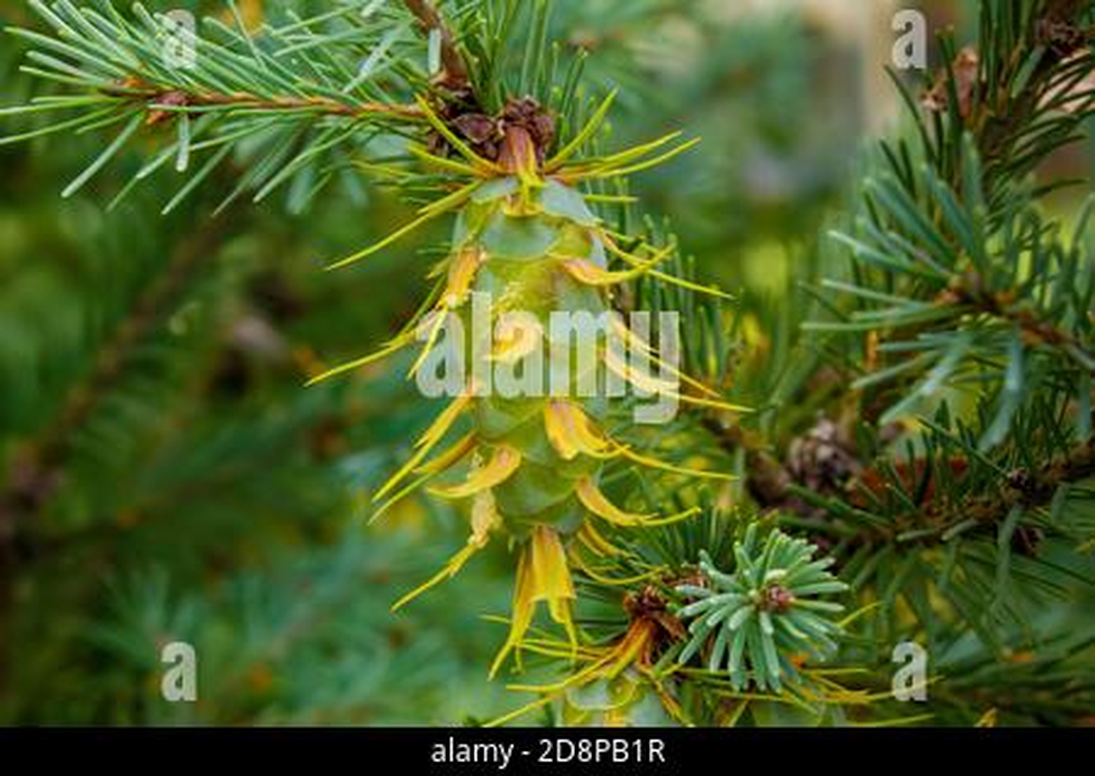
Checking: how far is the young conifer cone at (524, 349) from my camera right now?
~27.5 cm

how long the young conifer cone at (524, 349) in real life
~7.3 cm

